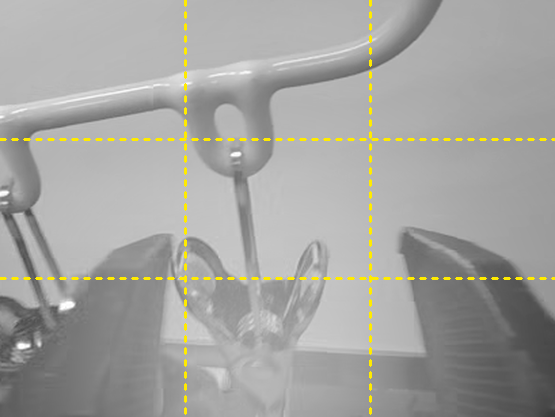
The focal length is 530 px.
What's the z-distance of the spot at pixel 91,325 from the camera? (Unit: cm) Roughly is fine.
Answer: about 7 centimeters
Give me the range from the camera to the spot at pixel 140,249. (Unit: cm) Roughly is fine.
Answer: about 9 centimeters
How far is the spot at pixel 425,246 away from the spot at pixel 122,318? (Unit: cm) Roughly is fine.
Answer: about 6 centimeters
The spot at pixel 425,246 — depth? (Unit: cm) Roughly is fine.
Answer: about 10 centimeters
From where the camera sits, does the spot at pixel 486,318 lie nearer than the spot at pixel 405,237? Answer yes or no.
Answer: yes
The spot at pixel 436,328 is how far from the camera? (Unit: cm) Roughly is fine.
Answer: about 9 centimeters
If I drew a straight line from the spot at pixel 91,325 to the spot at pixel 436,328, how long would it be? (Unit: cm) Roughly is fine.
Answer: about 6 centimeters
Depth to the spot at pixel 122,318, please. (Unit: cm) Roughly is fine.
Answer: about 7 centimeters
